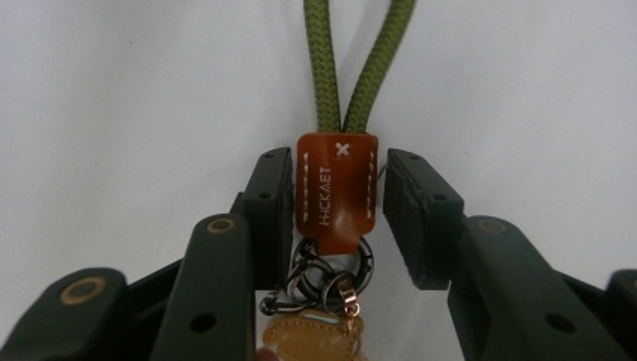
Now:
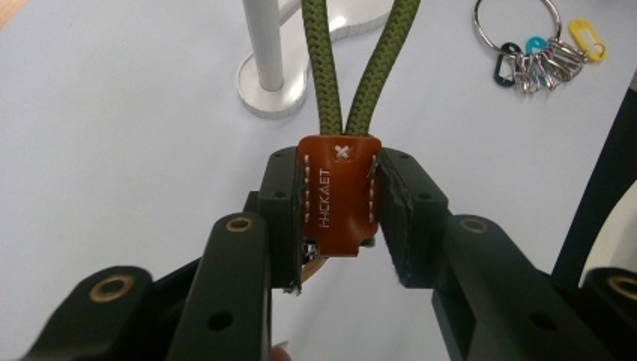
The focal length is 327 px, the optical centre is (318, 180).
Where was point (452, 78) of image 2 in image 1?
out of view
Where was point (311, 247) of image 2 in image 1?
moved
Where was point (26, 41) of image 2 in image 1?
out of view
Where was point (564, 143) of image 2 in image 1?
out of view
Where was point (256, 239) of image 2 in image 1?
on the gripper
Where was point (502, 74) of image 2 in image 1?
out of view
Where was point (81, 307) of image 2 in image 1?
on the gripper
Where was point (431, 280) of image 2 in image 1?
on the gripper
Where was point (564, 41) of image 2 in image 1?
out of view
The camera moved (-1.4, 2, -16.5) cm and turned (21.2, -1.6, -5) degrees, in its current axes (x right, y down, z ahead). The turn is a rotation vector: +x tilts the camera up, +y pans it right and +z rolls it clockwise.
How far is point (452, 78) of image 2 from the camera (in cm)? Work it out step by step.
Same point in image 1: out of view, so can't triangulate
Depth by eye ≈ 29.7 cm
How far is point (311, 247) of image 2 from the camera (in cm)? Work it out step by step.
Same point in image 1: it moved, so can't triangulate
Depth by eye ≈ 10.6 cm
